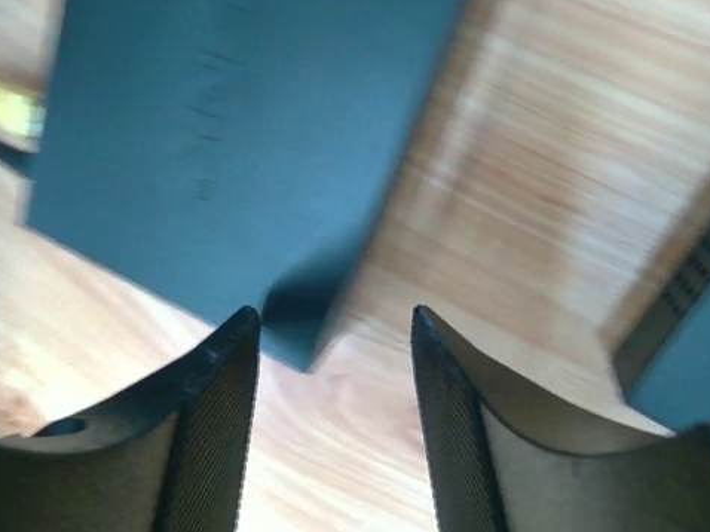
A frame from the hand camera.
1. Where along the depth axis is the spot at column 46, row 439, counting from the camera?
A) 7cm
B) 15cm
A
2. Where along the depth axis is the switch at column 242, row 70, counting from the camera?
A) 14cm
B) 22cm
A
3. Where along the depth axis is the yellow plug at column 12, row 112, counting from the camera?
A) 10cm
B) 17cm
B
